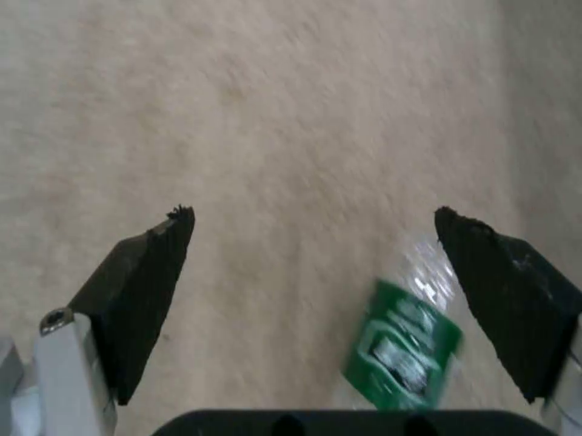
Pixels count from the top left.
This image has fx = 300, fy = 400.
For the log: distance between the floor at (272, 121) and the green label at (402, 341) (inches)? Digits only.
6

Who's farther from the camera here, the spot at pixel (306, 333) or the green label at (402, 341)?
spot at pixel (306, 333)

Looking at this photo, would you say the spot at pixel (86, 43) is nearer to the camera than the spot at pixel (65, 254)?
No.

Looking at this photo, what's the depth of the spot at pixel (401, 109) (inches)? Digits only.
10

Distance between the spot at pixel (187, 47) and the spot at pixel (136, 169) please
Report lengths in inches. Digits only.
4

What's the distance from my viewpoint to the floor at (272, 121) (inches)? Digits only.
10

